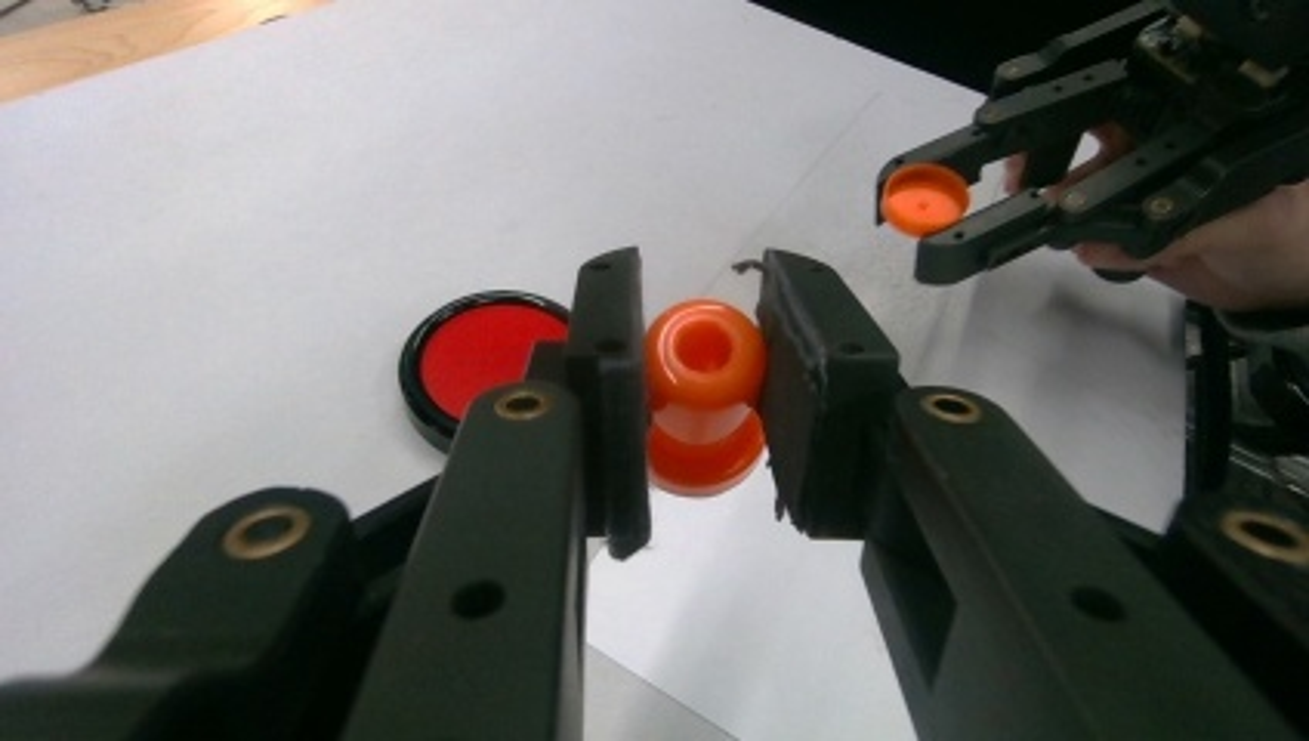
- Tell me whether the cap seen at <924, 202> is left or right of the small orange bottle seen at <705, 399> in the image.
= right
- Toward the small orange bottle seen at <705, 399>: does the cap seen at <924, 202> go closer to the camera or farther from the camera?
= closer
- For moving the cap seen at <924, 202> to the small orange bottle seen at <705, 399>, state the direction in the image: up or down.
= down
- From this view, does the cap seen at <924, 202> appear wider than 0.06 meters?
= No.
